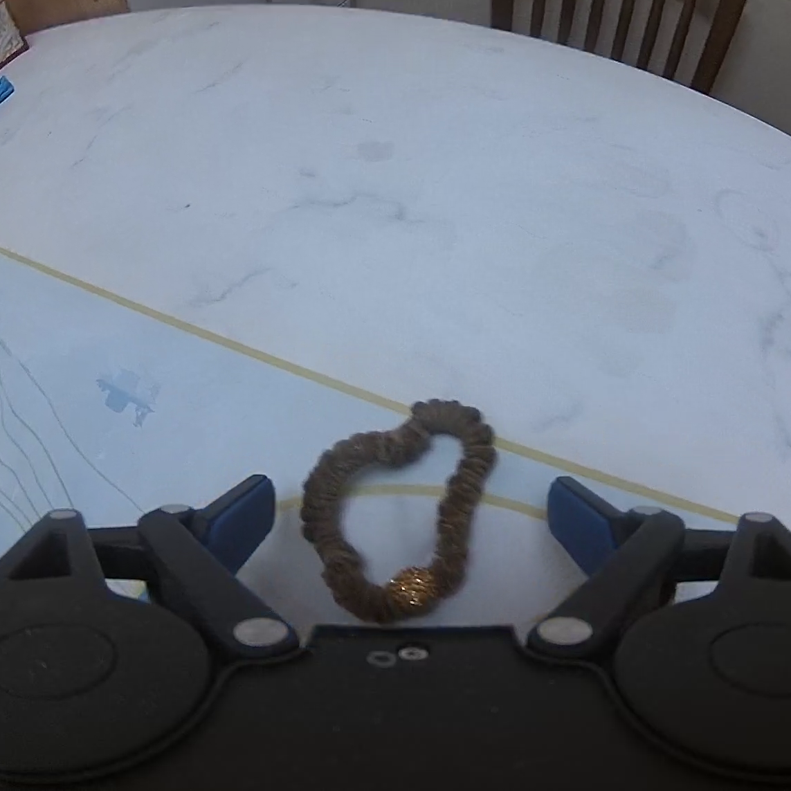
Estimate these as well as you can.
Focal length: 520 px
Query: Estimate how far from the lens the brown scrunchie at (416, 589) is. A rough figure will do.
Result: 15 cm
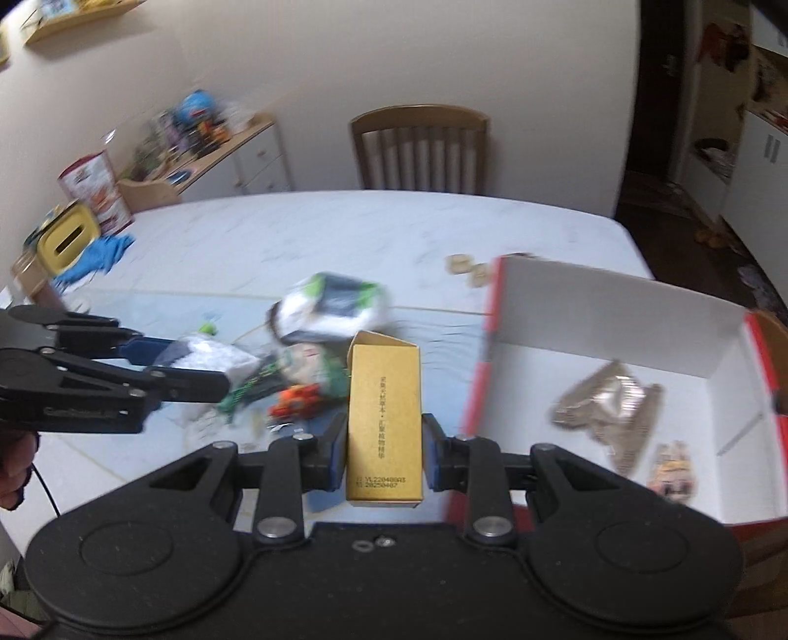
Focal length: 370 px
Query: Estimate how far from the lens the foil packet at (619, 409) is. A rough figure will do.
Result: 27 cm
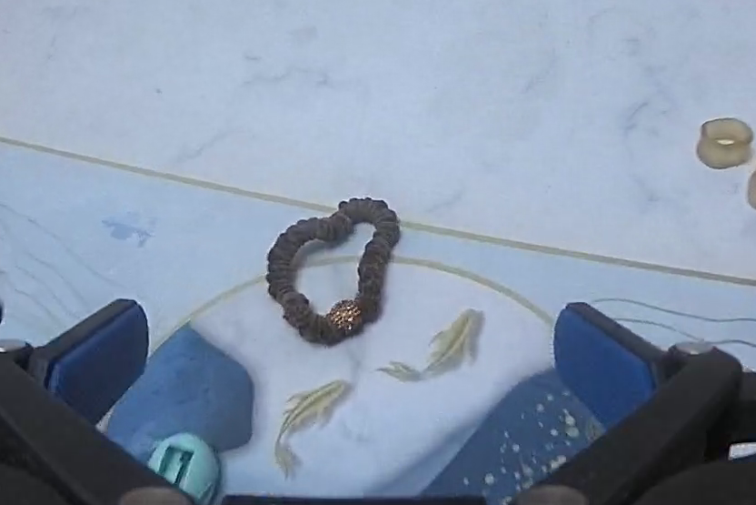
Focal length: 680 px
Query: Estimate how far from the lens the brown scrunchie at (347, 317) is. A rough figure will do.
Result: 31 cm
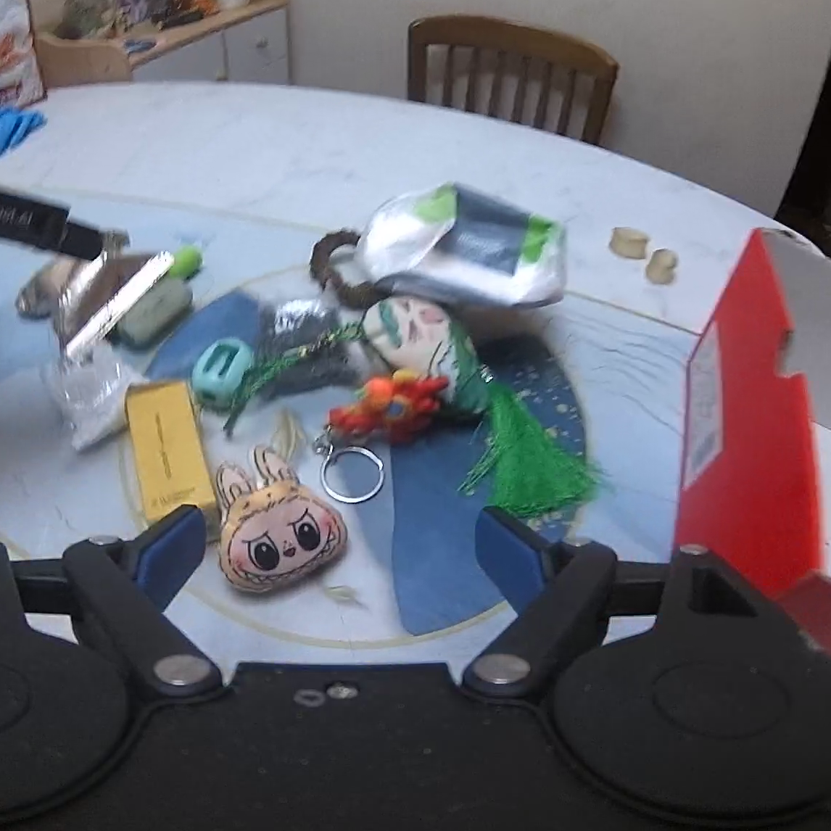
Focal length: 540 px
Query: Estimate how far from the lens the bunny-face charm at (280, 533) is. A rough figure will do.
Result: 21 cm
